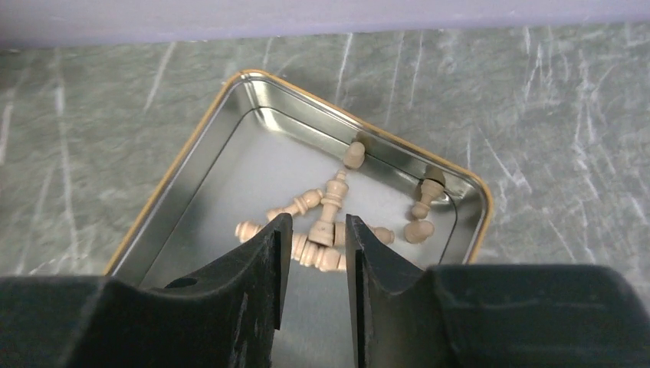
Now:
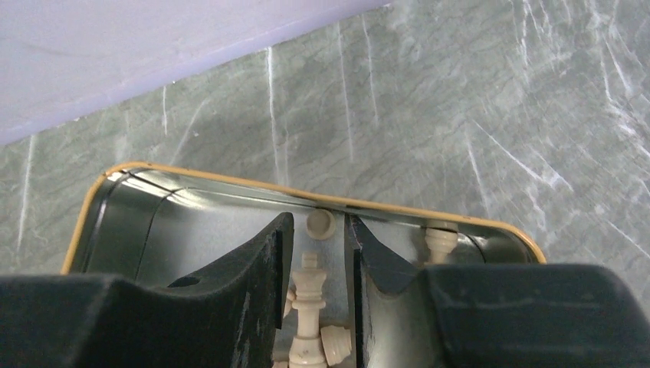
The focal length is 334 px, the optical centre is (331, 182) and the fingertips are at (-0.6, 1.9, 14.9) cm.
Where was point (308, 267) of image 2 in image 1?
[338, 178]
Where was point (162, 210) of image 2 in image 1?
[244, 122]
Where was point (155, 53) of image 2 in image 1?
[274, 12]
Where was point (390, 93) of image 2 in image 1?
[425, 89]
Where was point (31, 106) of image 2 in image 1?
[181, 23]
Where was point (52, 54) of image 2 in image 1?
out of view
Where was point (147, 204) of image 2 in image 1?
[241, 110]
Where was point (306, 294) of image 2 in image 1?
[332, 194]
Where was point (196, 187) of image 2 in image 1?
[277, 108]
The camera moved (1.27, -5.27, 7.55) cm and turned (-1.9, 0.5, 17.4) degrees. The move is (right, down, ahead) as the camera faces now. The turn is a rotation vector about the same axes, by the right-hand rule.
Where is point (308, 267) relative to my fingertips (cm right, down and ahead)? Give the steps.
In image 1: (338, 178)
Lens distortion: small
Corrected for the turn = (338, 178) rotated by (1.9, -0.5, -17.4) degrees = (332, 166)
Parallax in y = 166 - 267 = -101 px
Pixels from centre = 166 - 182 = -16 px
Depth = (focal length × move down - pixels from centre × move ahead) / parallax = (334 × (-5.27) - (-16) × 7.55) / (-101) = (-1760.18 - (-120.8)) / (-101) = -1639.38 / (-101) = 16.2 cm
Right of the camera = (x - centre x) × depth / focal length = (308 - 331) × 16.2 / 334 = -1.1 cm
Down from the camera = (y - centre y) × depth / focal length = (267 - 182) × 16.2 / 334 = 4.1 cm
Offset = (right, down, depth) - fingertips = (-1.1, 4.1, 16.2) - (-0.6, 1.9, 14.9) = (-0.5, 2.2, 1.3) cm
If I closed now, would that point be between the fingertips? no
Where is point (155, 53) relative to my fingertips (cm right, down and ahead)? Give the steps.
In image 1: (274, 12)
Lens distortion: small
Corrected for the turn = (274, 12) rotated by (1.9, -0.5, -17.4) degrees = (219, 24)
Parallax in x = 219 - 155 = 64 px
Pixels from centre = 219 - 331 = -112 px
Depth = (focal length × move right - pixels from centre × move ahead) / parallax = (334 × 1.27 - (-112) × 7.55) / 64 = (424.18 - (-845.6)) / 64 = 1269.78 / 64 = 19.8 cm
Right of the camera = (x - centre x) × depth / focal length = (155 - 331) × 19.8 / 334 = -10.4 cm
Down from the camera = (y - centre y) × depth / focal length = (53 - 182) × 19.8 / 334 = -7.6 cm
Offset = (right, down, depth) - fingertips = (-10.4, -7.6, 19.8) - (-0.6, 1.9, 14.9) = (-9.8, -9.5, 4.9) cm
If I closed now, would that point be between the fingertips? no
